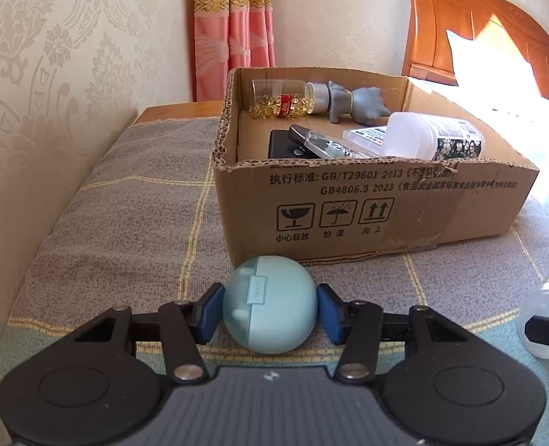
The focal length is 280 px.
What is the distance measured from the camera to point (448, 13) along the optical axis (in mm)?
872

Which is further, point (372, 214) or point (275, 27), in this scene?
point (275, 27)

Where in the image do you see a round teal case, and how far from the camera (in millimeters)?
[271,304], 128 millimeters

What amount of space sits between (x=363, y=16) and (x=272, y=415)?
150.2cm

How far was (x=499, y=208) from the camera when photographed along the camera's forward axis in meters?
0.169

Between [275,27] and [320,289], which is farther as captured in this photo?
[275,27]

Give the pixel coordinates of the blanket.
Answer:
[123, 233]

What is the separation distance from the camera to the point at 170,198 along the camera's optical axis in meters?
0.221

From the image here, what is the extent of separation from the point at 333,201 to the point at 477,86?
1.382 meters

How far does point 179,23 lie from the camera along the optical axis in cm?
54.3

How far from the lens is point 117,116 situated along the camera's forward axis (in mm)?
331

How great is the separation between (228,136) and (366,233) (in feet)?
0.330

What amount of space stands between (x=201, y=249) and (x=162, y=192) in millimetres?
73

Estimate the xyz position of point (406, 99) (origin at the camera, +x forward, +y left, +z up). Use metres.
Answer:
(0.345, -0.191, 0.177)

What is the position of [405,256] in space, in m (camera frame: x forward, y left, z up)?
(0.189, -0.095, -0.024)

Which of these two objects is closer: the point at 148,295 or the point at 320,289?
the point at 320,289

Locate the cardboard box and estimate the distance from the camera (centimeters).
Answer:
(372, 202), 14.9 centimeters

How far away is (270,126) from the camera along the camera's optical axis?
0.993 ft

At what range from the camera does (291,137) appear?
229mm

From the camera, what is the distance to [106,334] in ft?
0.255
